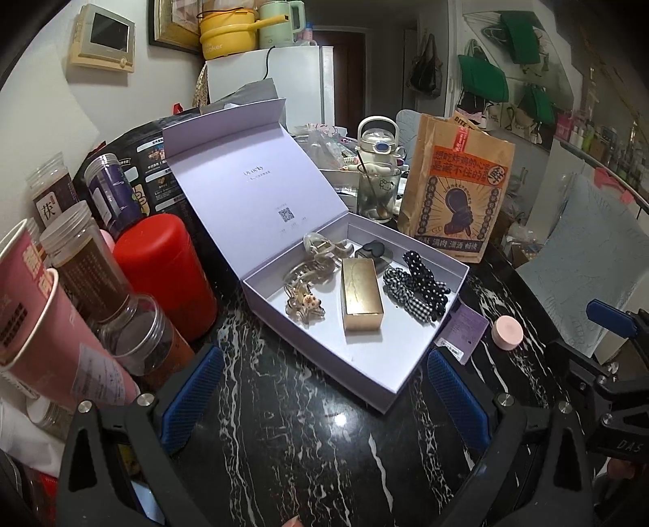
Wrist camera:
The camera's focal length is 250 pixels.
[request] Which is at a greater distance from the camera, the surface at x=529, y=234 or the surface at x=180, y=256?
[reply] The surface at x=529, y=234.
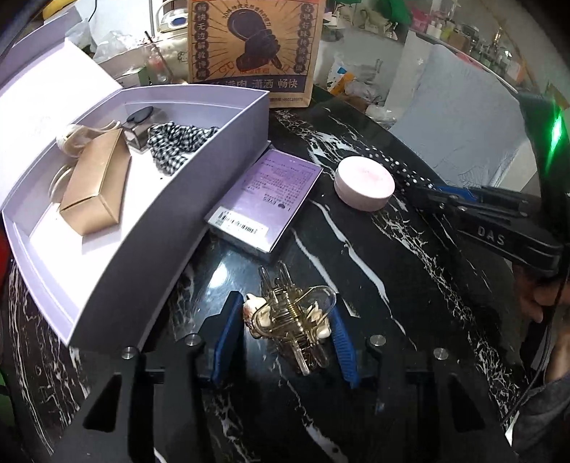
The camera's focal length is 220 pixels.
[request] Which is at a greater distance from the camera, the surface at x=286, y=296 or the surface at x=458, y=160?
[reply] The surface at x=458, y=160.
